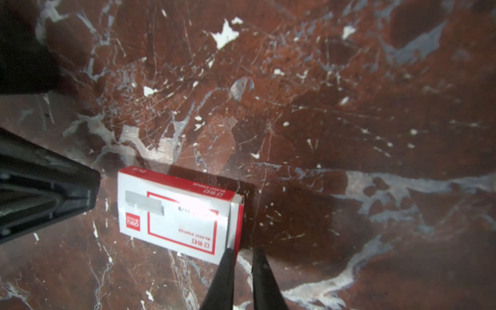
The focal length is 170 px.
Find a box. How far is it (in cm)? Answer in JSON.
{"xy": [185, 215], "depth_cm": 9.5}
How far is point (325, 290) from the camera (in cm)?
9.8
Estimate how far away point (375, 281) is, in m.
0.09
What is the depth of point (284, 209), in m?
0.09
